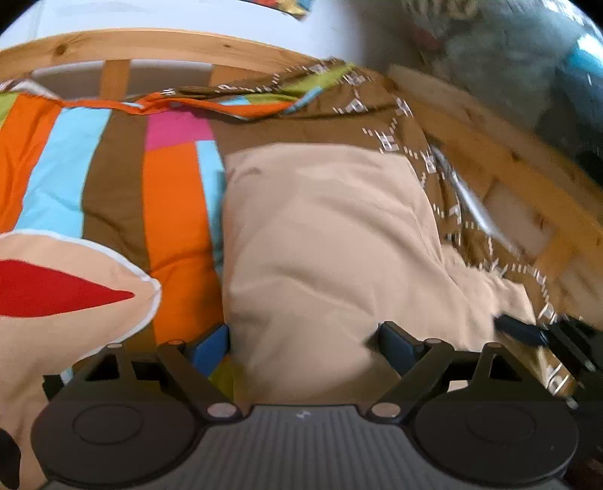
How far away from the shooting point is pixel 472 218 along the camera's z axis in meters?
0.37

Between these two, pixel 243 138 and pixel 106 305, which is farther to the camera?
pixel 243 138

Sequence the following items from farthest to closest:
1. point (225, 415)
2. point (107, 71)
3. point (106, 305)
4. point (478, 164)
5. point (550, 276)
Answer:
point (478, 164) > point (550, 276) > point (107, 71) > point (106, 305) > point (225, 415)

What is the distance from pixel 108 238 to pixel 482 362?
0.26m

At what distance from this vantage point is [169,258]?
20.0 centimetres

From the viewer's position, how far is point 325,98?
1.223ft

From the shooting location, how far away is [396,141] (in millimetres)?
372

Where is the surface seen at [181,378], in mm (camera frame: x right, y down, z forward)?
(-36, 33, 71)

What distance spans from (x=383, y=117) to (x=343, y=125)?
0.07 metres

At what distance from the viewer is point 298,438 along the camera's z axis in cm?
5.1

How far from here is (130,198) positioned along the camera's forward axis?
0.746 ft

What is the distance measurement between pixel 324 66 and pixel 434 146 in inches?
9.84

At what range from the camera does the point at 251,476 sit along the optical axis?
4.0 cm

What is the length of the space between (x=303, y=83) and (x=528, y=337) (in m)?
0.45

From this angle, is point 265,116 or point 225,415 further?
point 265,116

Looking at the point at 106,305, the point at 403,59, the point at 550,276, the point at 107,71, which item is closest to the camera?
the point at 106,305

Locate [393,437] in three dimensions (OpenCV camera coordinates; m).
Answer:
(0.018, 0.037, 0.050)

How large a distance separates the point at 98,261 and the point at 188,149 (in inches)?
7.06

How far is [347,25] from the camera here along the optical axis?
44.1 centimetres

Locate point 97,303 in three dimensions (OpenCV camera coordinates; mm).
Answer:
(-142, 27, 151)

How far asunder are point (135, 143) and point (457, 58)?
0.53m

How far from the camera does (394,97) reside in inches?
14.73

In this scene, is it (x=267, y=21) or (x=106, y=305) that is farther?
(x=267, y=21)
